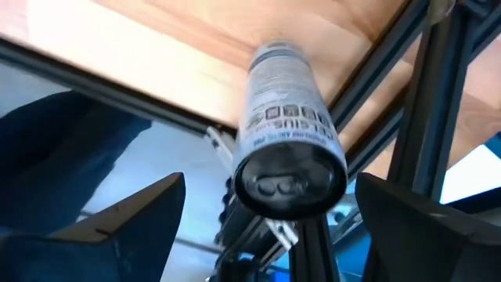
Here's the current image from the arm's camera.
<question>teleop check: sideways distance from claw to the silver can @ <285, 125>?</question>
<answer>Right 0.7cm.</answer>
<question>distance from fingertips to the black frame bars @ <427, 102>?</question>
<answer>Approximately 10.6cm.</answer>
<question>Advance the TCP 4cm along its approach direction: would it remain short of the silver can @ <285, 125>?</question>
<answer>No.</answer>
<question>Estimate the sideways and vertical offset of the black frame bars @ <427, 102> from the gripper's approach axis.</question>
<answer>Right 9.1cm; up 2.6cm.</answer>
